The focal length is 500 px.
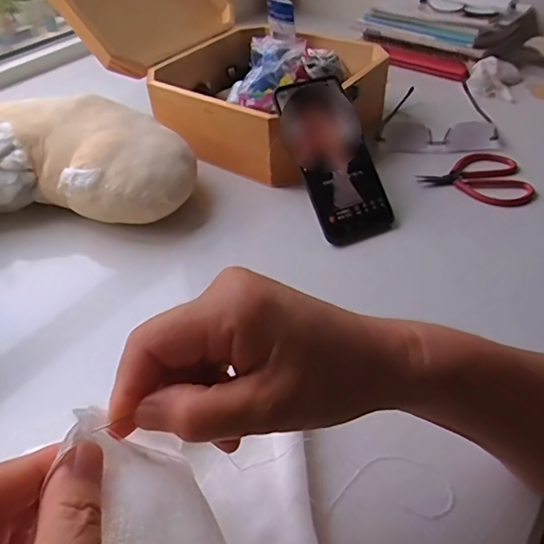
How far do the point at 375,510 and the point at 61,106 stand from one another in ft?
1.619

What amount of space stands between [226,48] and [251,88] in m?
0.099

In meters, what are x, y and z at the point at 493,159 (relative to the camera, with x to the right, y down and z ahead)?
(0.258, -0.132, 0.591)

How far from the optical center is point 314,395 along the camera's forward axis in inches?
8.20

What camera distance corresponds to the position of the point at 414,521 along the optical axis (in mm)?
303

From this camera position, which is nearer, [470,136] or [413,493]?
[413,493]

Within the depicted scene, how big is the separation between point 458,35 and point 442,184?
0.361 m

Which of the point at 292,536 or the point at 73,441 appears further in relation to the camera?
the point at 292,536

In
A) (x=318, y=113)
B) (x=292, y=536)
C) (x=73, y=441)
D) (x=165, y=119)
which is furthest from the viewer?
(x=165, y=119)

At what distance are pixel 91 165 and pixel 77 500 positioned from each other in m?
0.376

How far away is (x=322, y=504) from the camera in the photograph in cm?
30.6

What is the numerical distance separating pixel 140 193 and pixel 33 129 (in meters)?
0.151

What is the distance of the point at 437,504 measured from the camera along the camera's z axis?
12.12 inches

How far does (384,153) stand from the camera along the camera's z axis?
62.2cm

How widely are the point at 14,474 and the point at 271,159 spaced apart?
1.379 feet

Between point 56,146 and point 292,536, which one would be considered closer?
point 292,536

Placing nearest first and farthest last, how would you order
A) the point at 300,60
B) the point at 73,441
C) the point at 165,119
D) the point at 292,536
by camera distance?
the point at 73,441 → the point at 292,536 → the point at 165,119 → the point at 300,60

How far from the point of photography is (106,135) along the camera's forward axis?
0.493 metres

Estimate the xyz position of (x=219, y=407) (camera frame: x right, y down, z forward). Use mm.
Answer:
(-20, 52, 193)

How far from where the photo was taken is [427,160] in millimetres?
624

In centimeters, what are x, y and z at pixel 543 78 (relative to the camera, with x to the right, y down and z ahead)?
(41.8, -30.0, 77.8)

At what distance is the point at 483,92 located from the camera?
0.726 meters

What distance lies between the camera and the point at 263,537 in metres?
0.292
